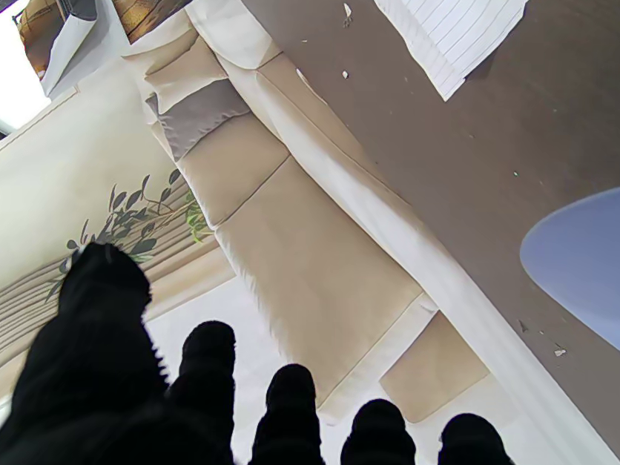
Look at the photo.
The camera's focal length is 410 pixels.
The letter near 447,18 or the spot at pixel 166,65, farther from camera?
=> spot at pixel 166,65
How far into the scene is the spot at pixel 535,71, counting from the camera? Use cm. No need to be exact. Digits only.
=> 23
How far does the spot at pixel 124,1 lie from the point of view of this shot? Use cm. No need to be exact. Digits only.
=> 224
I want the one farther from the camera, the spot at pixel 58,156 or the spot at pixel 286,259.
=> spot at pixel 58,156
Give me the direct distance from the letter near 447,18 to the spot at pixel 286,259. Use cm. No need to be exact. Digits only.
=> 44
